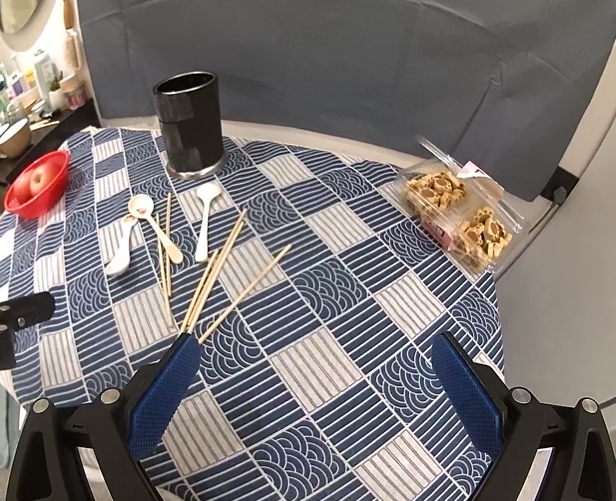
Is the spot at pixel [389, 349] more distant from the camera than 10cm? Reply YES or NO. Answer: YES.
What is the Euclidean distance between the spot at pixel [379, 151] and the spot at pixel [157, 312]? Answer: 47.5cm.
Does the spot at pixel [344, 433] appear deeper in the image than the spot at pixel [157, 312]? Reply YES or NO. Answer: NO.
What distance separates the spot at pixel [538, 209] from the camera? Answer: 51.3cm.
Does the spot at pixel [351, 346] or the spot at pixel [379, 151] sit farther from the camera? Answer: The spot at pixel [379, 151].
